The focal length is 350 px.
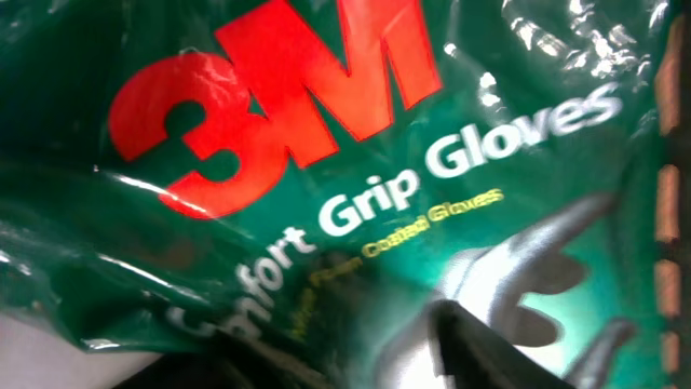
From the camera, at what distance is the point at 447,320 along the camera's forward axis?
8.9 cm

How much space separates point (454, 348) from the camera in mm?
83

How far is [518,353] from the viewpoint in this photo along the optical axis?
65 mm
